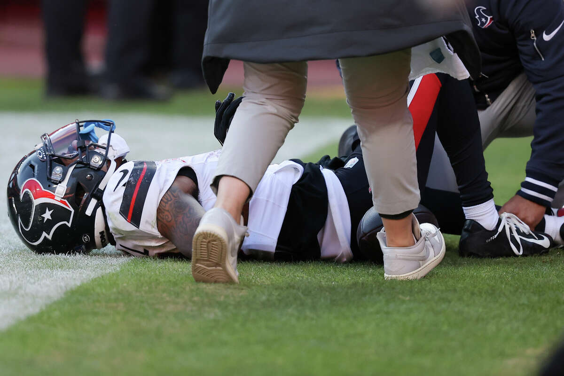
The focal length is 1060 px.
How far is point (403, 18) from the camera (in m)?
2.11
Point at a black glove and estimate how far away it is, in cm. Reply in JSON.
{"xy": [225, 115], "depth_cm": 249.8}
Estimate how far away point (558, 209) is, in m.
2.92
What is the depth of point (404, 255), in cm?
236.0
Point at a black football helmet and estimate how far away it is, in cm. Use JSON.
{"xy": [62, 190], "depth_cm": 264.8}
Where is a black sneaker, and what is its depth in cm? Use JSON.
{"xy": [502, 239], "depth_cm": 274.2}
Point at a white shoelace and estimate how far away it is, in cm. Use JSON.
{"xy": [513, 229], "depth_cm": 275.5}
